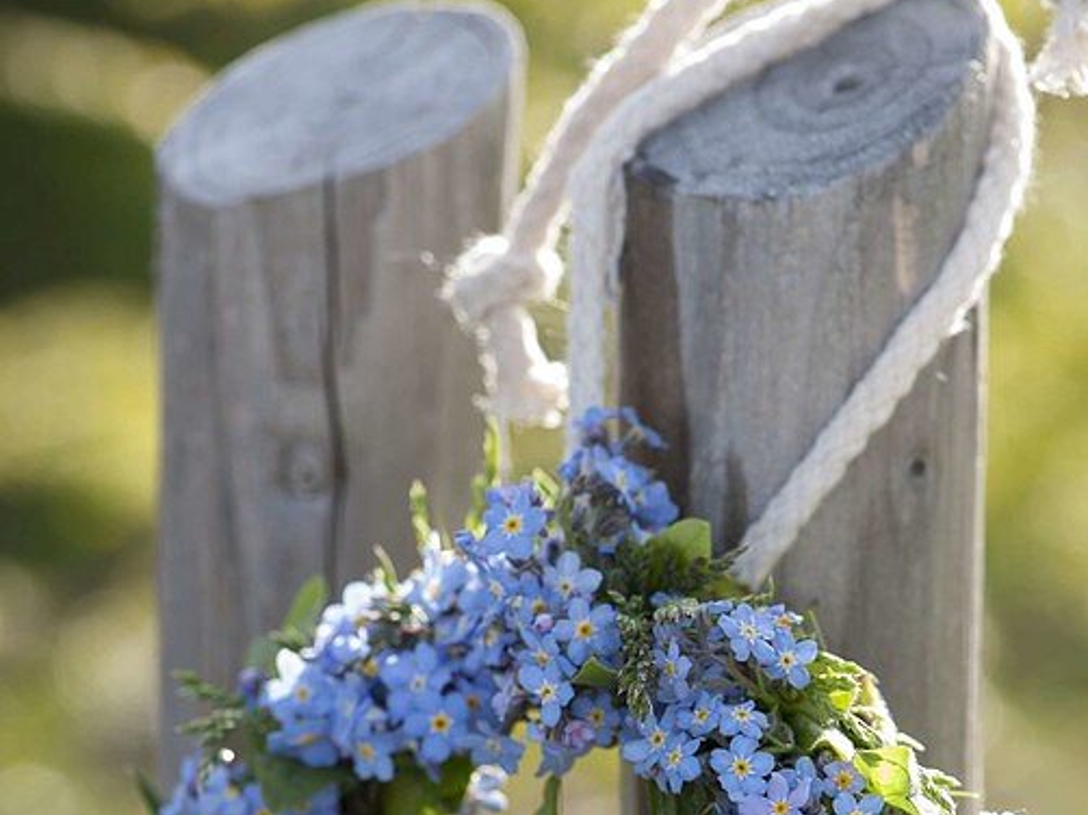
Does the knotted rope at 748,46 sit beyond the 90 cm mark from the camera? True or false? false
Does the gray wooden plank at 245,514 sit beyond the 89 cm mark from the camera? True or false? false
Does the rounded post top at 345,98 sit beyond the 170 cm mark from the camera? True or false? false
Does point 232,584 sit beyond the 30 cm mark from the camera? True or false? true
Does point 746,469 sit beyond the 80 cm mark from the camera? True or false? false
